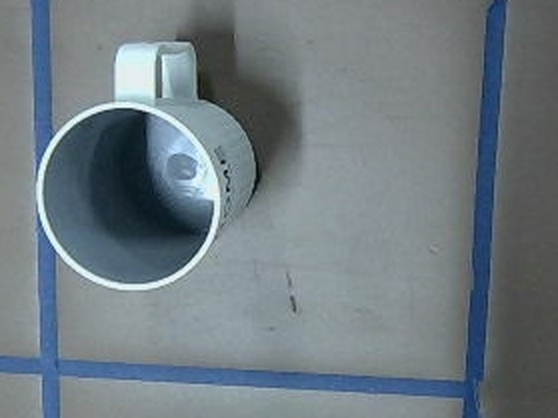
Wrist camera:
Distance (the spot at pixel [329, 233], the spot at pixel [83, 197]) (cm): 12.7
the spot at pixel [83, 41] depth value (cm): 49.9
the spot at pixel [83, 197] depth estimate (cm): 46.0
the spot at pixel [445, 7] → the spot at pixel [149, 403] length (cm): 27.2
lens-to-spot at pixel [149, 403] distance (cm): 53.5
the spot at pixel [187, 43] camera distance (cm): 49.0
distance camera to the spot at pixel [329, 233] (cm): 49.8
